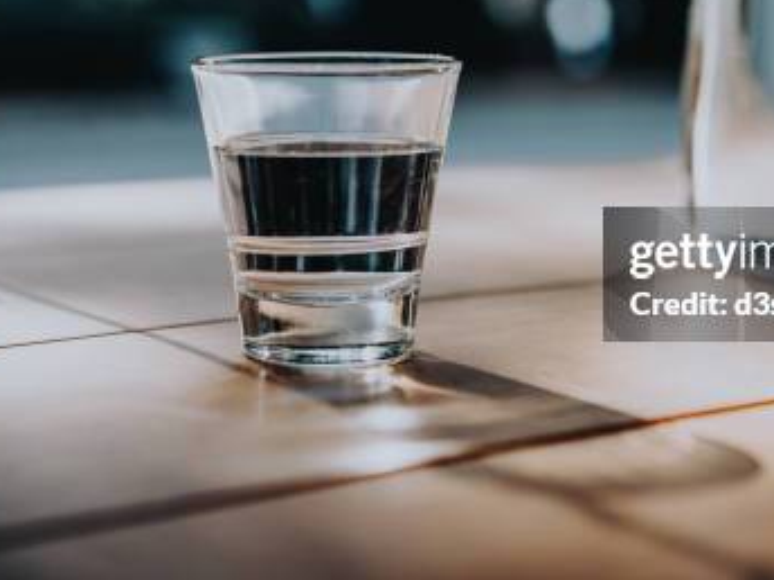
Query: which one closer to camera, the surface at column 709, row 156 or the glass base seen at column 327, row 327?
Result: the glass base seen at column 327, row 327
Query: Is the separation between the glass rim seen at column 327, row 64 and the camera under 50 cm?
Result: no
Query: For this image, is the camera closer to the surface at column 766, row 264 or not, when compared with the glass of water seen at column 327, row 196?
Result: no
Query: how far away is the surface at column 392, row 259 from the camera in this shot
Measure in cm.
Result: 71.8 cm
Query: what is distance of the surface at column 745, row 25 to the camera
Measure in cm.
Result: 85.9 cm
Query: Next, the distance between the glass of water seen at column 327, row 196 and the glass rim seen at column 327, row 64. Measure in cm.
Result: 5.1 cm
